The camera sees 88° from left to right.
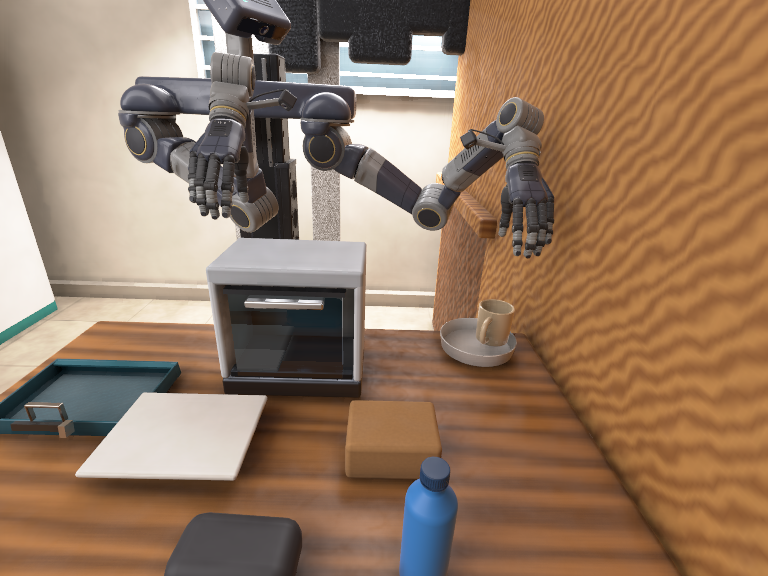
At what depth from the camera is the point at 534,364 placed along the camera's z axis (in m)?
0.83

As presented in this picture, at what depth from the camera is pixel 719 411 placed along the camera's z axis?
1.371 ft

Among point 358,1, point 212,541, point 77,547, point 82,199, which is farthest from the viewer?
point 82,199

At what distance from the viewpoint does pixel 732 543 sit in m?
0.40

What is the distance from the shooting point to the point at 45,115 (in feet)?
7.32

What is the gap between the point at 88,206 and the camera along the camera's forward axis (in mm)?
2437

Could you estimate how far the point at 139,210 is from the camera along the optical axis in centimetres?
245.0

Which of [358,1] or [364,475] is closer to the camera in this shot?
[364,475]

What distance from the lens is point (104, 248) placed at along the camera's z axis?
254.5cm

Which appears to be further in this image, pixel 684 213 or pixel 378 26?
pixel 378 26

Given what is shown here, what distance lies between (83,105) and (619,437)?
112.39 inches

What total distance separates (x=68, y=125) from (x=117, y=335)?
209.4 centimetres

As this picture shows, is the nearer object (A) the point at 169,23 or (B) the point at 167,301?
(A) the point at 169,23

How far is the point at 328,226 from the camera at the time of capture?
215.4 centimetres

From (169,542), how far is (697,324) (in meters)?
0.65

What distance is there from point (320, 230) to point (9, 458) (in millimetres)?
1702

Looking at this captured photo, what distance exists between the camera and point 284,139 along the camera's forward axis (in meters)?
1.14

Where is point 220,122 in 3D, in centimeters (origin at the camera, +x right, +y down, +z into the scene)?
(-27.4, -27.7, 67.2)

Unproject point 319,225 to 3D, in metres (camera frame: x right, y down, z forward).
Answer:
(-0.346, -0.335, 2.152)

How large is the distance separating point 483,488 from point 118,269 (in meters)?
2.80

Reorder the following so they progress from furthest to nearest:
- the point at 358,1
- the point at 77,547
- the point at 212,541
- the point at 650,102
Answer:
the point at 358,1 > the point at 650,102 > the point at 77,547 > the point at 212,541

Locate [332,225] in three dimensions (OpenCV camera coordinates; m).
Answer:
(-0.276, -0.335, 2.152)

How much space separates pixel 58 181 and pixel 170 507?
8.728 feet
